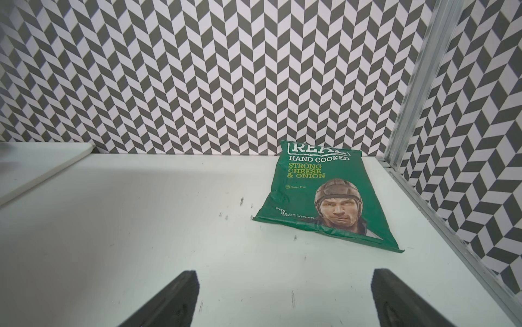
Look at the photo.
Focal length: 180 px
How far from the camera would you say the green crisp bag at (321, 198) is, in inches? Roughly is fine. 11
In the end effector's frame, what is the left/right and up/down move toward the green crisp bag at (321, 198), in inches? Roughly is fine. right by 3 and down by 3
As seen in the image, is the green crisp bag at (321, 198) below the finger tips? No.
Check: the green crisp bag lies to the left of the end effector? No.
